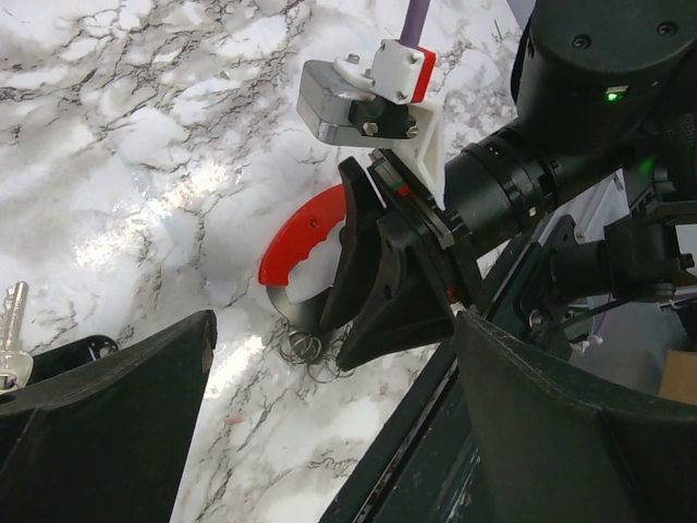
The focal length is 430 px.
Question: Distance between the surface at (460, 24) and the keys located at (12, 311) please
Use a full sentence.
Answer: The direct distance between the surface at (460, 24) and the keys located at (12, 311) works out to 52.5 centimetres.

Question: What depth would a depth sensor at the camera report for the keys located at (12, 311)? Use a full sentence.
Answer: From where the picture was taken, the keys located at (12, 311) is about 20.2 centimetres away.

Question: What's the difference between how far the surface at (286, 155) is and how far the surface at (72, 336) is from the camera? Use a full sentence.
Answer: The depth of the surface at (286, 155) exceeds that of the surface at (72, 336) by 10.2 centimetres.

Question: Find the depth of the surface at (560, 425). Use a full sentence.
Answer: The distance between the lens and the surface at (560, 425) is 7.5 centimetres.

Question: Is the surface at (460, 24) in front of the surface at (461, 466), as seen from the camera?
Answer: no

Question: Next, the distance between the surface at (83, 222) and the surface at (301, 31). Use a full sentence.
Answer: The distance of the surface at (83, 222) from the surface at (301, 31) is about 23.4 centimetres.

